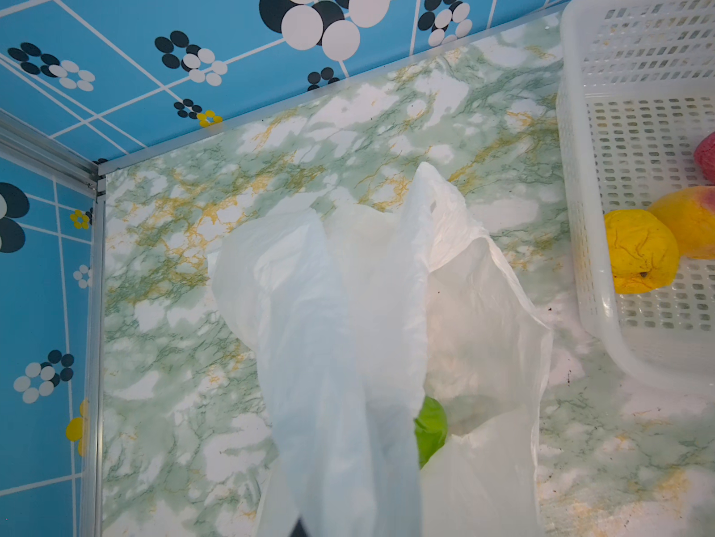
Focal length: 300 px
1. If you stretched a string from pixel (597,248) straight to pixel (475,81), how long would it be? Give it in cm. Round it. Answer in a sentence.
Pixel (597,248) and pixel (475,81) are 27 cm apart.
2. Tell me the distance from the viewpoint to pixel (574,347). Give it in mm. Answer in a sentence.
Pixel (574,347) appears at a camera distance of 330 mm.
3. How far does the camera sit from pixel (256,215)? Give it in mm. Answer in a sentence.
The estimated depth of pixel (256,215) from the camera is 410 mm.
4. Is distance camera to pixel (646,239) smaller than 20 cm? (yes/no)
No
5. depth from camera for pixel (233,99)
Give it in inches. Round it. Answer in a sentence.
The camera sees pixel (233,99) at a depth of 18 in.
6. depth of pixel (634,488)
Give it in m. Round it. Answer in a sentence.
From the viewpoint of this photo, pixel (634,488) is 0.30 m away.
